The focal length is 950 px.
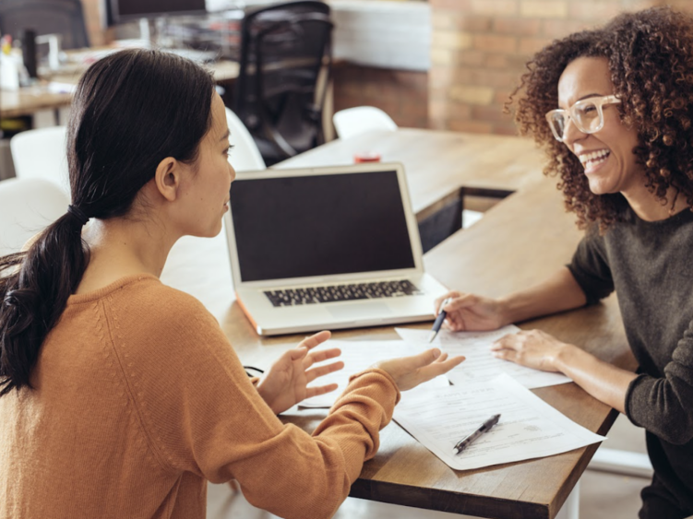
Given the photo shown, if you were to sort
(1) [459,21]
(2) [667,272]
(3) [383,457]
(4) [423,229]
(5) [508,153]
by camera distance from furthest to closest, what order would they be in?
(1) [459,21]
(5) [508,153]
(4) [423,229]
(2) [667,272]
(3) [383,457]

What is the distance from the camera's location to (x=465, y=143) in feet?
10.7

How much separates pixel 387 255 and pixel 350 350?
1.13ft

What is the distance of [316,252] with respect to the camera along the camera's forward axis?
1.83 metres

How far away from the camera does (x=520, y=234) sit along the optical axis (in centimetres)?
225

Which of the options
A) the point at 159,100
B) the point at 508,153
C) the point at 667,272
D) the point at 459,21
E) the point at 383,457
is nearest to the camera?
the point at 159,100

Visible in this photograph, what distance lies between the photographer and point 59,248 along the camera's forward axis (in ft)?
3.53

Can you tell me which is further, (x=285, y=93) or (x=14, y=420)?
(x=285, y=93)

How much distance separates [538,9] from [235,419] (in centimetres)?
345

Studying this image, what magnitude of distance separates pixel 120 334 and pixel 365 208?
91 centimetres

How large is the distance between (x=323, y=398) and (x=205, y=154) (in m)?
0.46

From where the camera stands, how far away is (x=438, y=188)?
104 inches

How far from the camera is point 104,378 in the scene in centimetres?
103

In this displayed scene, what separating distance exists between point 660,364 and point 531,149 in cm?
173

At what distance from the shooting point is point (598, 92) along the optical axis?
4.91 feet

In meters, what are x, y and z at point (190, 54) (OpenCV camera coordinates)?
(-0.80, -1.05, 4.93)

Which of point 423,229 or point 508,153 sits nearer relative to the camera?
point 423,229

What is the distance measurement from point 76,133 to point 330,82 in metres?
4.43

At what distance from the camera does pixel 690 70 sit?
4.63ft

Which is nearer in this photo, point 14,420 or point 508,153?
point 14,420

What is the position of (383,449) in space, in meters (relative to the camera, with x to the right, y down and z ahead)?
(0.05, 0.25, 1.26)

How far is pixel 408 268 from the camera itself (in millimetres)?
1879

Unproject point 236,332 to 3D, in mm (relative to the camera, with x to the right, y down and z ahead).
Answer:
(-190, 127, 1660)
